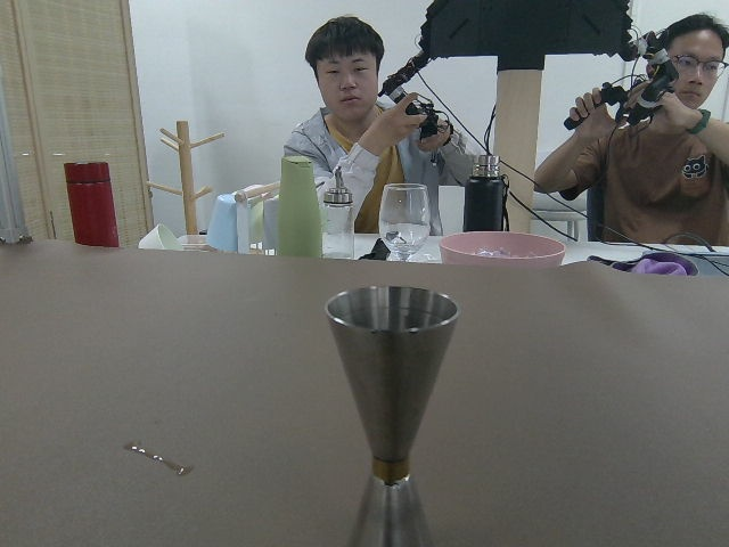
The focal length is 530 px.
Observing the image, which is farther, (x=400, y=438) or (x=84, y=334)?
(x=84, y=334)

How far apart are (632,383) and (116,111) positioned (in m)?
1.869

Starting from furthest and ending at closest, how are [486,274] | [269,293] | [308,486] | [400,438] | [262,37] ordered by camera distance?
[262,37]
[486,274]
[269,293]
[308,486]
[400,438]

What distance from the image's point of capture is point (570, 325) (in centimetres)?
48.5

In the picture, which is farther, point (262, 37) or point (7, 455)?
point (262, 37)

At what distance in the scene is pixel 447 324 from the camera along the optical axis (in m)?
0.171

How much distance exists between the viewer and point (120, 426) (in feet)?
1.063

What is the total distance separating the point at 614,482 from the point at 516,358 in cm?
15.3

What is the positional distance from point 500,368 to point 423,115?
0.864 m

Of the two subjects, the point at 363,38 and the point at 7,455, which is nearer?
the point at 7,455

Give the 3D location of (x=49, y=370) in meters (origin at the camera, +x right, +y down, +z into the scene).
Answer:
(-0.238, 0.071, 0.398)

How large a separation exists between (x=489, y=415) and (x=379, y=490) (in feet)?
0.501

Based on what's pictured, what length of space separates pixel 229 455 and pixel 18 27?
164.2 cm

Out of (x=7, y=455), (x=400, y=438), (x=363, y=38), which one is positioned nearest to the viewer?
(x=400, y=438)

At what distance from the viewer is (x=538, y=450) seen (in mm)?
300

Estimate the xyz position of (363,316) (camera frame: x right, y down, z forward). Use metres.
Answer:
(0.000, 0.015, 0.204)

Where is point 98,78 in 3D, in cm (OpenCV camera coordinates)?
(-86.5, -64.4, 171.4)

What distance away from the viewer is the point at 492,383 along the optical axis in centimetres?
37.9

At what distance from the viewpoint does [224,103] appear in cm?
261.6

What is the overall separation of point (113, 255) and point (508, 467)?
2.117 feet

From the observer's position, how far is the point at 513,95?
1176 millimetres

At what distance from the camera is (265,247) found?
34.65 inches

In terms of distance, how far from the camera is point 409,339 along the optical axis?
16.5 cm
